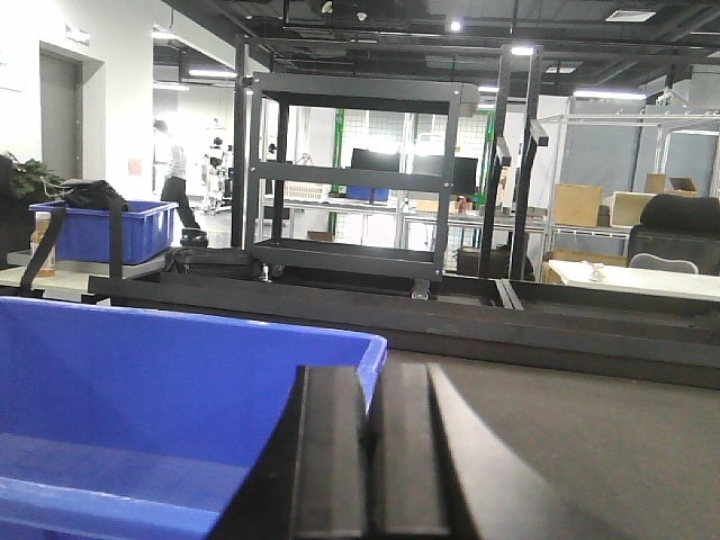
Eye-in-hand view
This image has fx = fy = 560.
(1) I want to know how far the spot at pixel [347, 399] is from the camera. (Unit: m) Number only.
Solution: 0.10
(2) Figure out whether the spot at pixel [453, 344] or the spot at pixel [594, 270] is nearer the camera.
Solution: spot at pixel [453, 344]
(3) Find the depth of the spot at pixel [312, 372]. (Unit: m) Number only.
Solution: 0.10
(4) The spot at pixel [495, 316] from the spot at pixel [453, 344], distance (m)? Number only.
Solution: 0.23
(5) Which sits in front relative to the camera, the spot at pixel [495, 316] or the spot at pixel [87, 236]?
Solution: spot at pixel [495, 316]
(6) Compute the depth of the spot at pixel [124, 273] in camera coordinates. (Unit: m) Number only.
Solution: 1.67
